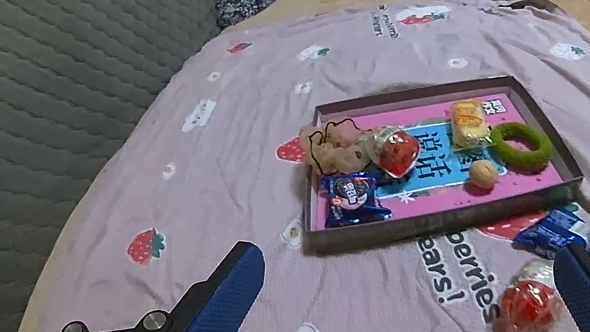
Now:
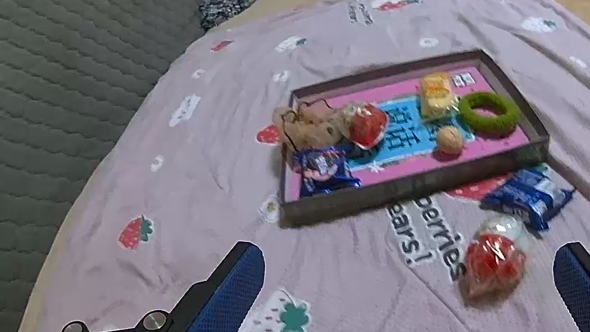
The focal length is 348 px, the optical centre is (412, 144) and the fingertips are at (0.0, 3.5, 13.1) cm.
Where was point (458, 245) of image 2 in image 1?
[492, 286]
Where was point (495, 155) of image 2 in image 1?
[529, 193]
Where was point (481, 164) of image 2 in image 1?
[514, 201]
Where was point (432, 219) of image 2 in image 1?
[465, 256]
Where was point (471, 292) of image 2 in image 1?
out of view
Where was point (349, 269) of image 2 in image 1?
[378, 305]
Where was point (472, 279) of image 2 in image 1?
[508, 324]
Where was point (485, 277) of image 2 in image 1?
[524, 324]
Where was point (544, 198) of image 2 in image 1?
[578, 241]
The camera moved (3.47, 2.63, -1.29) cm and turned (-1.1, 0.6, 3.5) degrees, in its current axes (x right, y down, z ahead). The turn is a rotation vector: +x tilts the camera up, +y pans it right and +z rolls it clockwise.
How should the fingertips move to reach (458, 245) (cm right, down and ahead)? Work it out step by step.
Same point in image 1: (492, 286)
Lens distortion: too large to triangulate
Depth by eye ≈ 31.0 cm
Right of the camera ≈ 4.3 cm
Down from the camera ≈ 9.3 cm
Offset = (right, down, depth) − fingertips = (4.3, 9.3, 31.0) − (0.0, 3.5, 13.1) = (4.3, 5.8, 17.9) cm
Would the fingertips close on that exact spot? no
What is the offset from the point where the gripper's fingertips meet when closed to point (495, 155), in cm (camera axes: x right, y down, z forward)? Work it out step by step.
Same point in image 1: (529, 193)
Lens distortion: too large to triangulate
Depth by eye ≈ 36.2 cm
Right of the camera ≈ 8.8 cm
Down from the camera ≈ 1.2 cm
Offset = (right, down, depth) − fingertips = (8.8, 1.2, 36.2) − (0.0, 3.5, 13.1) = (8.8, -2.3, 23.1) cm
Would the fingertips close on that exact spot? no
